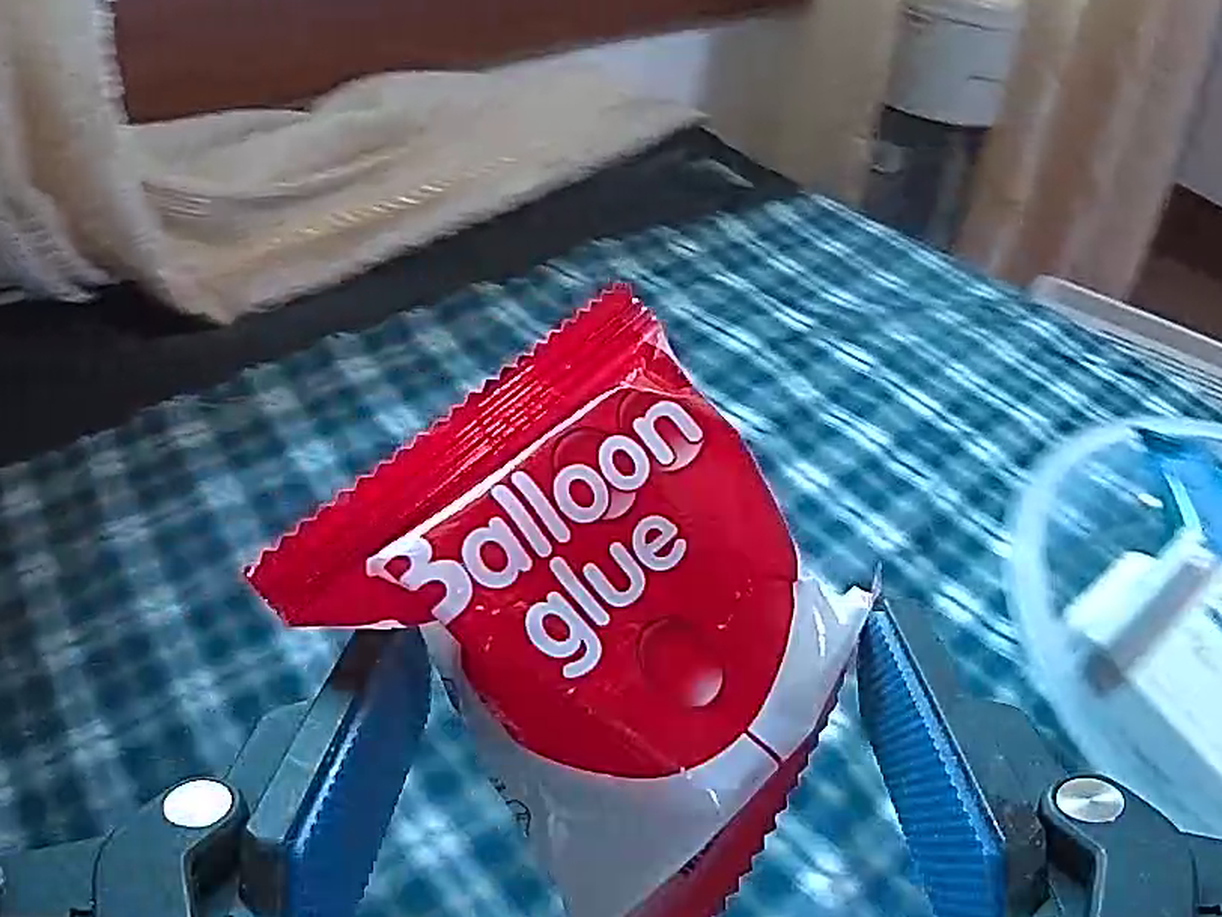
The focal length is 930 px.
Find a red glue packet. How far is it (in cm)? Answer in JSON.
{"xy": [581, 539], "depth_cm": 10.7}
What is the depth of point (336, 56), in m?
0.458
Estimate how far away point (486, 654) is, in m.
0.099
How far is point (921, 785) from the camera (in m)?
0.089
